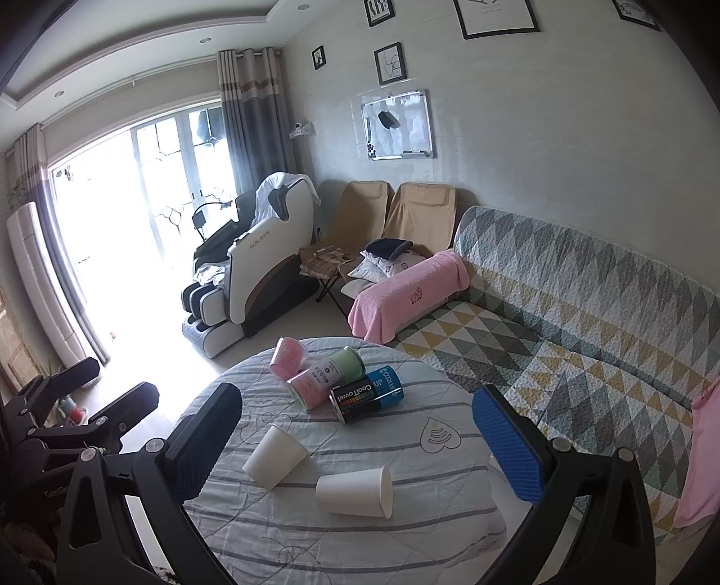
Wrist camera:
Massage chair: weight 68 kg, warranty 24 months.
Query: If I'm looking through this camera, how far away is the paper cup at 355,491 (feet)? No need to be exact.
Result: 1
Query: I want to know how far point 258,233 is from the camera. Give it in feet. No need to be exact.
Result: 6
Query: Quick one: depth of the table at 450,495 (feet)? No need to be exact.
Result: 1
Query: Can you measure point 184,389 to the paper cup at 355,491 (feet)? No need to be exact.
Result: 6
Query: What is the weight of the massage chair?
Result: The massage chair weighs 68 kg.
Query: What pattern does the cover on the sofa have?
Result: The sofa cover has a patchwork pattern of diamonds and triangles.
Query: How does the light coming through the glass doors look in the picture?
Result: Very bright and overexposed.
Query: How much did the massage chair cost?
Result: Can't tell from the photo.
